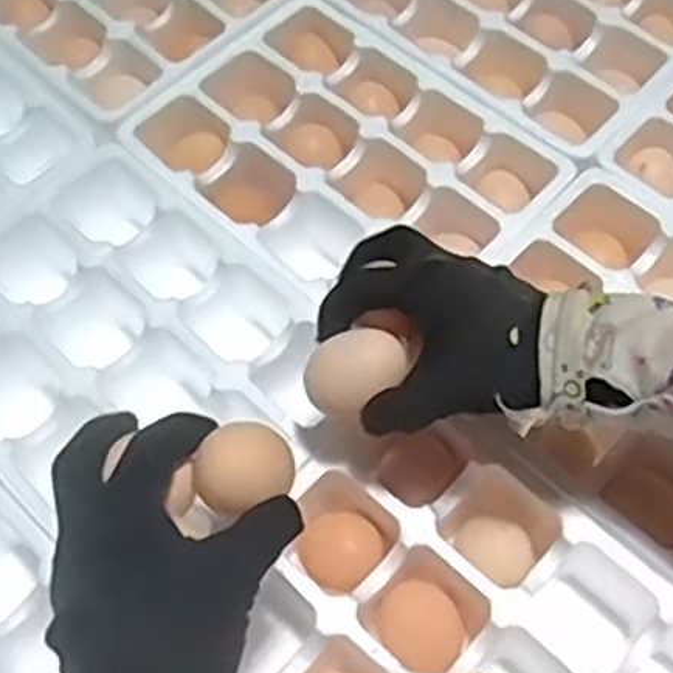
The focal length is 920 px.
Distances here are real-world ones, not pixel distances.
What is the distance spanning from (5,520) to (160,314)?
0.134 m

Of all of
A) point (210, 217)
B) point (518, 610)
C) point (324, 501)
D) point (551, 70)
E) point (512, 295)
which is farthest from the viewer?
point (551, 70)

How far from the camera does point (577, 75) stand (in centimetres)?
60.9

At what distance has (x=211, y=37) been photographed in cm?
63.9

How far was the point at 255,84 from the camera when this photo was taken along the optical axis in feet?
2.075

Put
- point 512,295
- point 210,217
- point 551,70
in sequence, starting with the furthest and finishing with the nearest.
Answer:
point 551,70 > point 210,217 > point 512,295

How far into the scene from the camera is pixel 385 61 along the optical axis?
0.625m

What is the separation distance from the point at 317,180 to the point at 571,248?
6.31 inches

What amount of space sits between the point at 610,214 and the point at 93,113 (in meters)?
0.344

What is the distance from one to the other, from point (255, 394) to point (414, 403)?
11.0 cm

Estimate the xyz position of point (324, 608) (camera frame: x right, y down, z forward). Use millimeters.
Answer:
(-5, 129, 436)

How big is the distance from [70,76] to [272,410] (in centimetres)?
28.8

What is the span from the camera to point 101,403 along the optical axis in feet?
1.641

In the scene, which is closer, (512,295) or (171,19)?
(512,295)

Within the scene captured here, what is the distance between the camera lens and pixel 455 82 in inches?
23.96

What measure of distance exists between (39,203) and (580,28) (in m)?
0.391

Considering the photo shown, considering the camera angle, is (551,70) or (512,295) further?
(551,70)

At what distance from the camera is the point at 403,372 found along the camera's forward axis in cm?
41.8

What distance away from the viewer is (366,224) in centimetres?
56.1

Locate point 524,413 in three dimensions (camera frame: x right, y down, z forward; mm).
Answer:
(79, 32, 383)

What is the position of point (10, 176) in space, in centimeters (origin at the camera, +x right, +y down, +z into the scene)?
(-20.5, -10.1, 58.1)

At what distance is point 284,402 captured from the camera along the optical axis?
49.0cm

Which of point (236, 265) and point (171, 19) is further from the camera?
point (171, 19)
